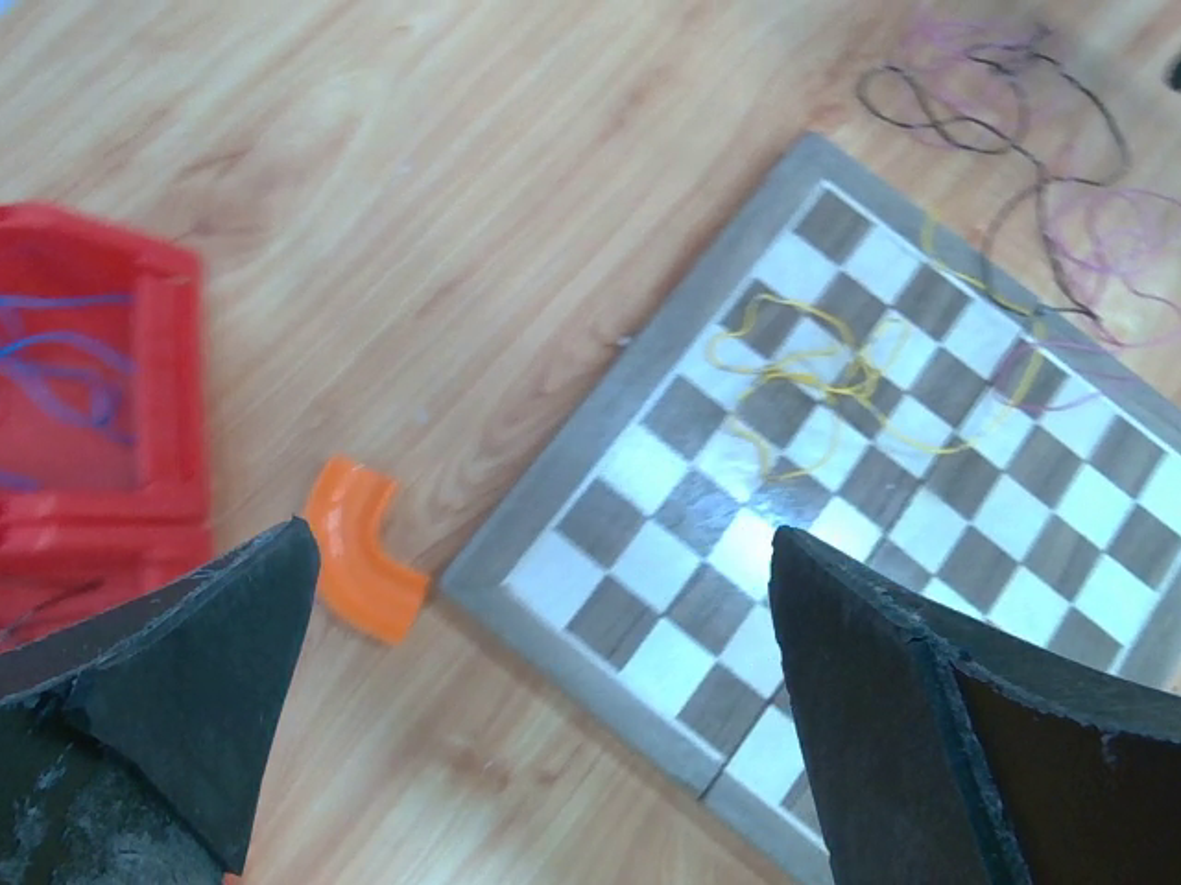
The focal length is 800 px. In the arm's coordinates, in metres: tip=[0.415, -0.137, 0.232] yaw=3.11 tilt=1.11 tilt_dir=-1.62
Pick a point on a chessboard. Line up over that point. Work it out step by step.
Chessboard: pixel (1061, 517)
Going straight down, the gripper lands at: (519, 588)
Gap right in the picture ≈ 0.251 m
Gap up in the picture ≈ 0.037 m
Picture right, in the arm's axes = (cos(yaw), sin(yaw)) = (cos(3.11), sin(3.11)) = (-1.000, 0.032)
Picture up, in the arm's axes = (-sin(yaw), cos(yaw)) = (-0.032, -1.000)
Move = gap right · picture right + gap up · picture up = 0.251 · (-1.000, 0.032) + 0.037 · (-0.032, -1.000) = (-0.252, -0.029) m
Goal = tip + move = (0.415, -0.137) + (-0.252, -0.029) = (0.163, -0.166) m
Length of the move = √((-0.252)² + (-0.029)²) = 0.254 m
Lined up before the move (within 0.02 m)? 0.254 ≥ 0.02, so no
